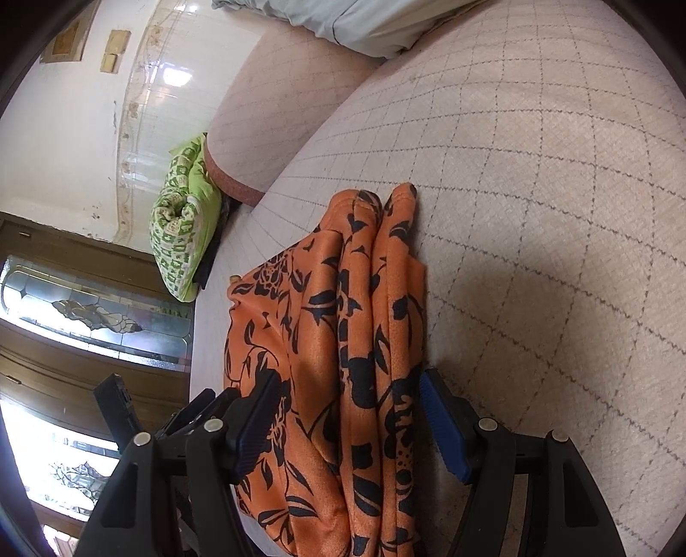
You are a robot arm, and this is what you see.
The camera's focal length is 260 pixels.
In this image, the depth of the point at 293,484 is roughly 12.6 cm.
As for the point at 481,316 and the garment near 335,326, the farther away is the garment near 335,326.
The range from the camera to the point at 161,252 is 62.8 cm.
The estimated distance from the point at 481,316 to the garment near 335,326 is 7.8 cm.
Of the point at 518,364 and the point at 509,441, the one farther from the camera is the point at 518,364.
